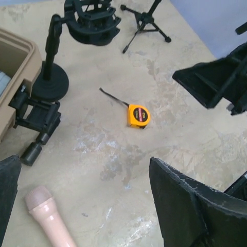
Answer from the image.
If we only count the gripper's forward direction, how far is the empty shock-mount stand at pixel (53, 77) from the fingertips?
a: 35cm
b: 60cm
a
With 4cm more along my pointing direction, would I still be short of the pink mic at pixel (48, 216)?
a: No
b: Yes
b
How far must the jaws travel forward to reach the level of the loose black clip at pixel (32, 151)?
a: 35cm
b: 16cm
b
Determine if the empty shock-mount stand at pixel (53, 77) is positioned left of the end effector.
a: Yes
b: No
a
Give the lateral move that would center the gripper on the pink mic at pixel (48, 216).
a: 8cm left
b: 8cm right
a
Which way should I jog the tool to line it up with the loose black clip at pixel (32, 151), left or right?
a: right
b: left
b
